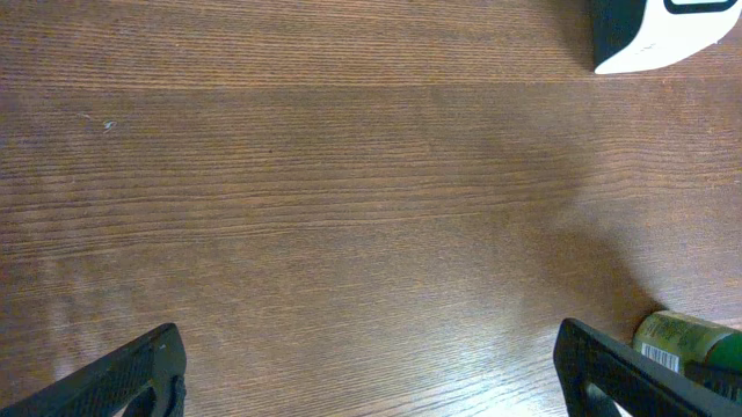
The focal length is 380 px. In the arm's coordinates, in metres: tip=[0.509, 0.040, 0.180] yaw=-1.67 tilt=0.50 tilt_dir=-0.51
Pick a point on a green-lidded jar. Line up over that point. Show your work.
Green-lidded jar: pixel (689, 343)
Where the gripper would land: (315, 255)
Gap right in the image: about 0.293 m
Gap up in the image: about -0.069 m
Image right, in the arm's axes = (cos(yaw), sin(yaw)) = (cos(-1.67), sin(-1.67)) = (-0.099, -0.995)
Image up, in the arm's axes = (-sin(yaw), cos(yaw)) = (0.995, -0.099)
Move = gap right * image right + gap up * image up = 0.293 * (-0.099, -0.995) + (-0.069) * (0.995, -0.099) = (-0.098, -0.285) m
Goal = tip + move = (0.509, 0.040) + (-0.098, -0.285) = (0.411, -0.245) m
Length of the move = sqrt((-0.098)^2 + (-0.285)^2) = 0.301 m
Lined up before moving (within 0.02 m)? 0.301 >= 0.02, so no
